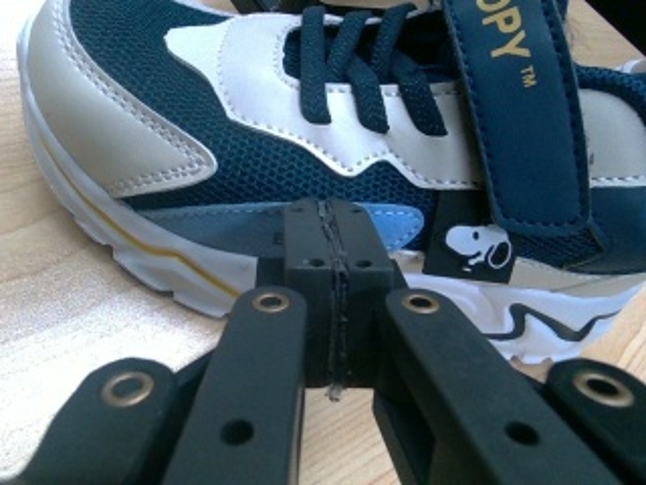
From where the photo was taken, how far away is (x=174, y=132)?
0.326 feet

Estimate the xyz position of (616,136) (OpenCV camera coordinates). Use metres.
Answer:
(0.065, -0.023, 0.101)

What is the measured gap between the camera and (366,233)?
8.6cm

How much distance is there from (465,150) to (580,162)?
0.024 m

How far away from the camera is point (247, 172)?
10.3 centimetres

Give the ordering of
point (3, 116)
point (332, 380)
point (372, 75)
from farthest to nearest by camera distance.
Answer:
point (3, 116)
point (372, 75)
point (332, 380)

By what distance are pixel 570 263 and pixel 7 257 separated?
0.148 metres

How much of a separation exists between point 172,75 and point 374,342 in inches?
3.08

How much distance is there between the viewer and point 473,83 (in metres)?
0.097

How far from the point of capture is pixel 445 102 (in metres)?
0.104

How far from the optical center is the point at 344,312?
81 mm

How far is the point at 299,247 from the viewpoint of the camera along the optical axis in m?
0.081

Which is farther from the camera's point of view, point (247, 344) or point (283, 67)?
point (283, 67)

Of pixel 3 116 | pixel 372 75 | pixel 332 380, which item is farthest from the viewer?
pixel 3 116

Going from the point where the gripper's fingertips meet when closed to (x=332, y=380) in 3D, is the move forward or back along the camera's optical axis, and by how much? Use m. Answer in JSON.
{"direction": "back", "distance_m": 0.022}

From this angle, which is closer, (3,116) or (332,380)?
(332,380)

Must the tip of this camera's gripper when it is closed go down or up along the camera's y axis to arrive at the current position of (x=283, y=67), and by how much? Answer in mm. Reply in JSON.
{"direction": "up", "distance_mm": 41}

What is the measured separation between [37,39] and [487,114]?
106 mm

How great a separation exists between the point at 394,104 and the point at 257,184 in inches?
1.52

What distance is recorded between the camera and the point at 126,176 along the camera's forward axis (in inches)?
4.04

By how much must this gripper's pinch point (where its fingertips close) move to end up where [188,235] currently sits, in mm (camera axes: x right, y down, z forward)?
(-31, 3, 2)

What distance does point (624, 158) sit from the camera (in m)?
0.102

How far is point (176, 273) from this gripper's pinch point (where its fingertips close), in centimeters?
4.0

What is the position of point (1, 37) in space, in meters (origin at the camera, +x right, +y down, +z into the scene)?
(-0.112, -0.072, 0.144)

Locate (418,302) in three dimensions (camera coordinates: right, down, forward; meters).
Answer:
(0.016, 0.010, 0.076)

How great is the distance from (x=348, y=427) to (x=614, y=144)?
9.9 cm

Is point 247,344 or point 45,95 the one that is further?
point 45,95
